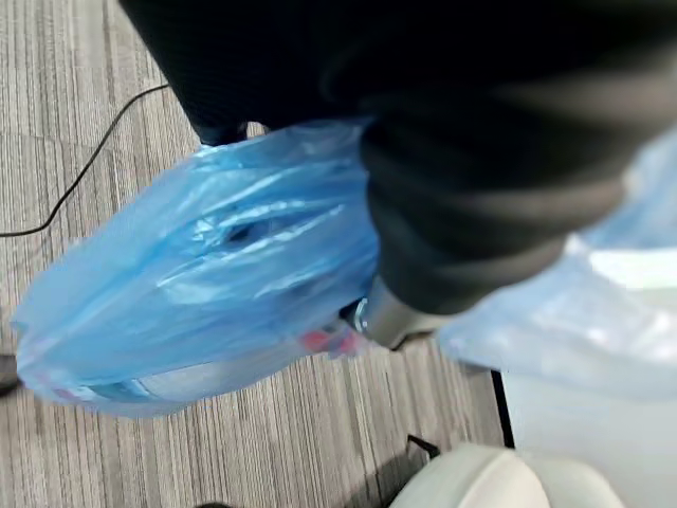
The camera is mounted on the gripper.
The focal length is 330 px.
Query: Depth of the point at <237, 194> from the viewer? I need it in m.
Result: 0.082 metres.
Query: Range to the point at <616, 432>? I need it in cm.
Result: 144.7 centimetres.
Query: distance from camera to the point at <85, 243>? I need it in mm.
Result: 106 millimetres.
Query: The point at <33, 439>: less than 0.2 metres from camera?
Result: No.
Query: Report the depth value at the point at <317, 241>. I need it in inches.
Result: 3.5 inches.
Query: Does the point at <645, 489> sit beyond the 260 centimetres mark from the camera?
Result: No.
